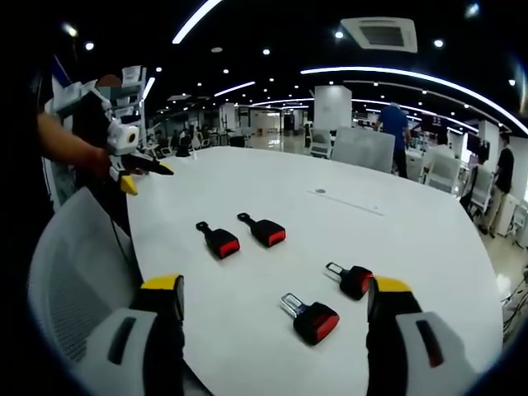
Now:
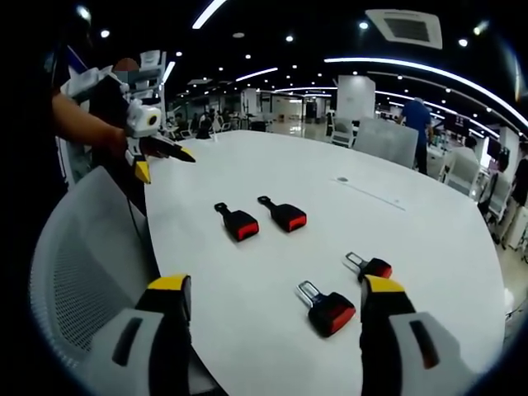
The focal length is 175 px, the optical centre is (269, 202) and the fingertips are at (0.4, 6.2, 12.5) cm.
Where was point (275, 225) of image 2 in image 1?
[255, 241]
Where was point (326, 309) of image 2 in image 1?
[309, 319]
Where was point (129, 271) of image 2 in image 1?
[117, 292]
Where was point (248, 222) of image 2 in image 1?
[229, 239]
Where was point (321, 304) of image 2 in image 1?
[304, 314]
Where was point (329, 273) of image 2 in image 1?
[310, 284]
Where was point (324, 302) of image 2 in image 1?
[307, 312]
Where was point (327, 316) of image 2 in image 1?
[310, 325]
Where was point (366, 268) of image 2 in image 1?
[347, 276]
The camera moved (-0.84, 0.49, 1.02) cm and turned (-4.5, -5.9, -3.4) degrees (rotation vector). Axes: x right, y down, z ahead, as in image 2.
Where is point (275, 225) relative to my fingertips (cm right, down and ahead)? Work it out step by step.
In image 1: (255, 241)
Lens distortion: small
With the camera's turn undone = (255, 241) rotated by (4.5, 5.9, 3.4) degrees = (271, 226)
Parallax in x = 271 - 275 = -4 px, too small to triangulate
Estimated depth ≈ 36.3 cm
Right of the camera ≈ 1.1 cm
Down from the camera ≈ 4.9 cm
From the fingertips = (right, down, depth) - fingertips = (1.1, 4.9, 36.3) - (0.4, 6.2, 12.5) = (0.7, -1.3, 23.8) cm
Between the fingers? no
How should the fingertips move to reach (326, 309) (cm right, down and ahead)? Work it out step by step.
In image 1: (309, 319)
Lens distortion: too large to triangulate
Estimated depth ≈ 17.4 cm
Right of the camera ≈ 6.8 cm
Down from the camera ≈ 13.0 cm
From the fingertips = (right, down, depth) - fingertips = (6.8, 13.0, 17.4) - (0.4, 6.2, 12.5) = (6.4, 6.8, 4.9) cm
Between the fingers? no
